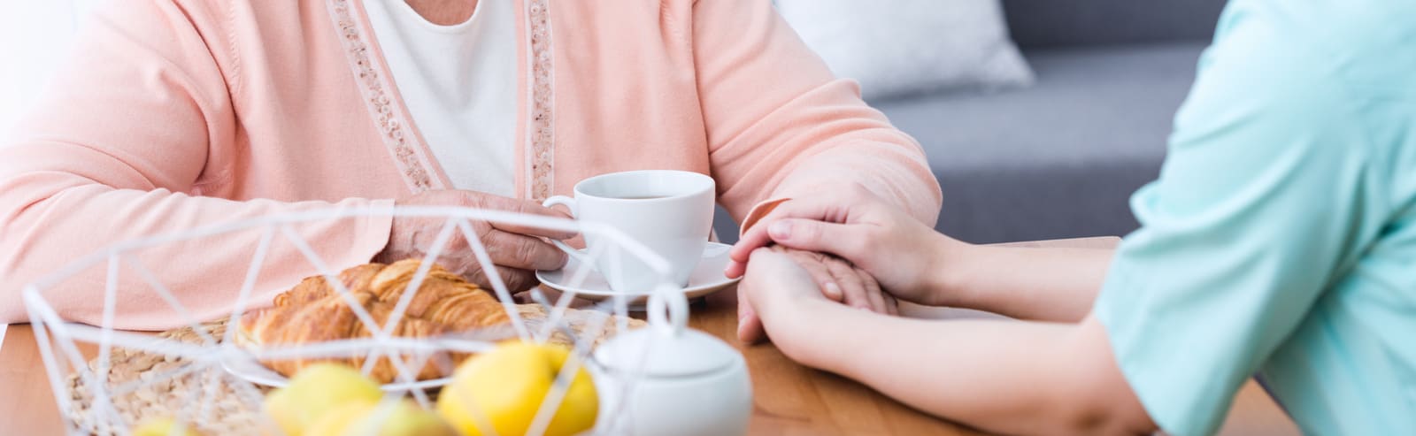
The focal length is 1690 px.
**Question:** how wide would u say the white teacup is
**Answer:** My estimate is 4.7 in.

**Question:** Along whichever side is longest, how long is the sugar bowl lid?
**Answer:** I'd guess 2.7 in.

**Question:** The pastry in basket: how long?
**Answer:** Around 6.2 in long.

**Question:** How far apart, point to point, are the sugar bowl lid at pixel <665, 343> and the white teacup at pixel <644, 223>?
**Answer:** Roughly 13.6 in.

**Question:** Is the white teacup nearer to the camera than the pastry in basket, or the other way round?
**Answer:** Closer: the pastry in basket

